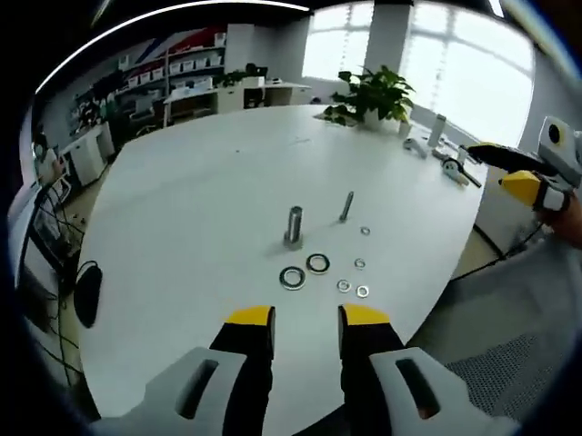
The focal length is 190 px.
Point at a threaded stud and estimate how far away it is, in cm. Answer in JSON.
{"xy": [294, 225], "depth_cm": 26.5}
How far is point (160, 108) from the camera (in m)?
2.96
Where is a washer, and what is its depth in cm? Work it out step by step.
Pixel: (292, 277)
Edge pixels: (279, 278), (305, 278)
Span in pixels = 305 - 279 = 26 px
Real span ≈ 3.5 cm
Depth = focal length * real span / span in pixels = 190 * 3.5 / 26 = 25.6 cm
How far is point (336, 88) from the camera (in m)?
2.90
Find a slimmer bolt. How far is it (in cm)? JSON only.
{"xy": [347, 205], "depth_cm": 32.5}
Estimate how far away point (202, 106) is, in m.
3.45
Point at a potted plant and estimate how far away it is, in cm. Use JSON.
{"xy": [371, 91], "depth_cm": 71.8}
